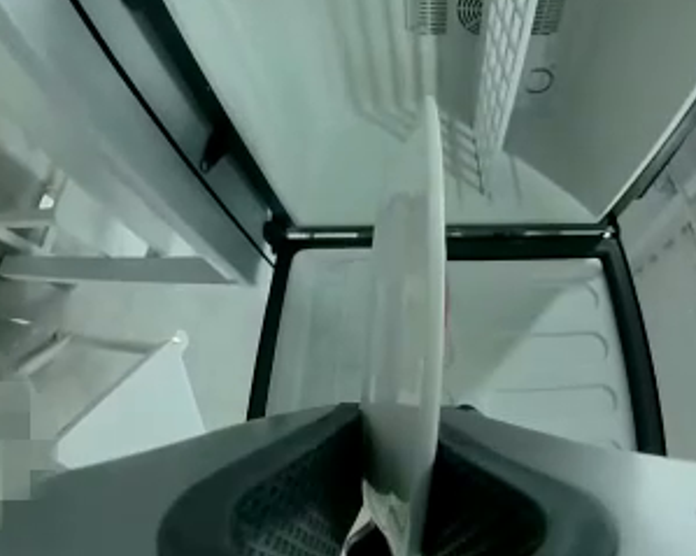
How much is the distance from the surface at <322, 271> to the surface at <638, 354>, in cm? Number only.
37.6
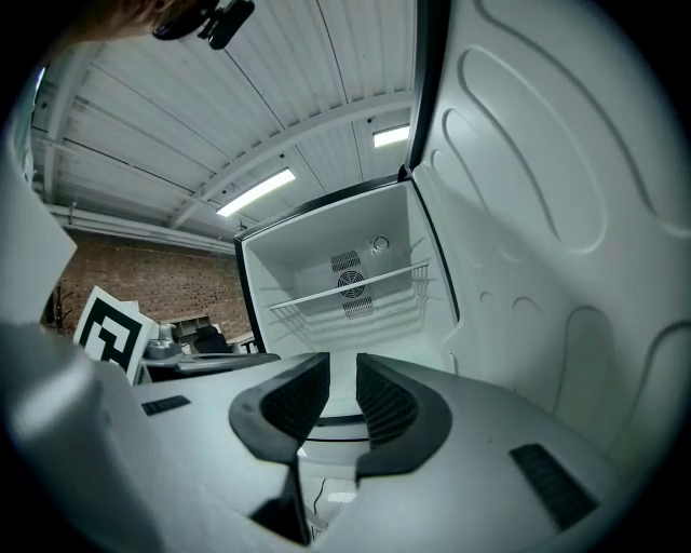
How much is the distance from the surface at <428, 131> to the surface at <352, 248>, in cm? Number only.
37.0
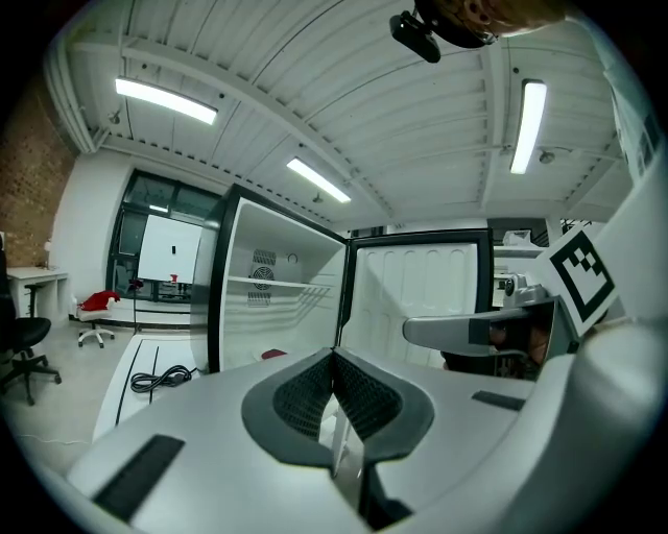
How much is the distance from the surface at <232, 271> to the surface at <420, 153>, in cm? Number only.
245.6
